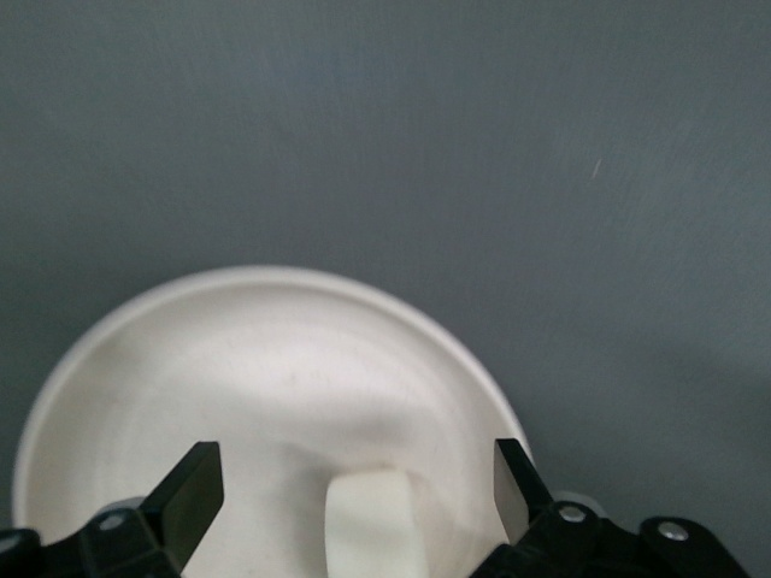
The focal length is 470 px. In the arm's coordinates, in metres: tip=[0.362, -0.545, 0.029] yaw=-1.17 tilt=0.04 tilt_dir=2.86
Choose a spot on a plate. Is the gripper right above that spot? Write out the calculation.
Plate: pixel (240, 361)
Going straight down, the gripper lands at: (366, 436)
Error right in the picture ≈ -0.050 m
Error up in the picture ≈ 0.032 m
Picture right, in the arm's axes = (cos(yaw), sin(yaw)) = (cos(-1.17), sin(-1.17)) = (0.390, -0.921)
Picture up, in the arm's axes = (-sin(yaw), cos(yaw)) = (0.921, 0.390)
Move = error right · picture right + error up · picture up = -0.050 · (0.390, -0.921) + 0.032 · (0.921, 0.390) = (0.010, 0.059) m
Target = tip + move = (0.362, -0.545) + (0.010, 0.059) = (0.372, -0.486) m
Length of the move = √(0.010² + 0.059²) = 0.060 m
Lined up (within 0.02 m)? 0.060 ≥ 0.02, so no
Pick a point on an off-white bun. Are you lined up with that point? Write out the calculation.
Off-white bun: pixel (374, 524)
Going straight down, the gripper lands at: (366, 436)
Error right in the picture ≈ 0.004 m
Error up in the picture ≈ -0.027 m
Picture right, in the arm's axes = (cos(yaw), sin(yaw)) = (cos(-1.17), sin(-1.17)) = (0.390, -0.921)
Picture up, in the arm's axes = (-sin(yaw), cos(yaw)) = (0.921, 0.390)
Move = error right · picture right + error up · picture up = 0.004 · (0.390, -0.921) + (-0.027) · (0.921, 0.390) = (-0.023, -0.014) m
Target = tip + move = (0.362, -0.545) + (-0.023, -0.014) = (0.339, -0.559) m
Length of the move = √((-0.023)² + (-0.014)²) = 0.027 m
Lined up (within 0.02 m)? 0.027 ≥ 0.02, so no
